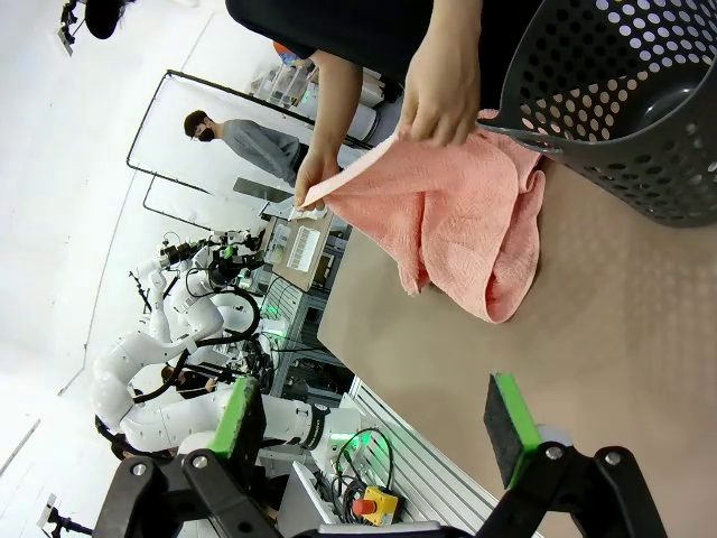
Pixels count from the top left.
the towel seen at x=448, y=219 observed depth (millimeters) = 644
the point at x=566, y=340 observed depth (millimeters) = 440
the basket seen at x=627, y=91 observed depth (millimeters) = 375
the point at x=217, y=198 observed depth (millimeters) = 3864
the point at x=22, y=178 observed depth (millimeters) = 3039
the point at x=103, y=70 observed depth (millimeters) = 3116
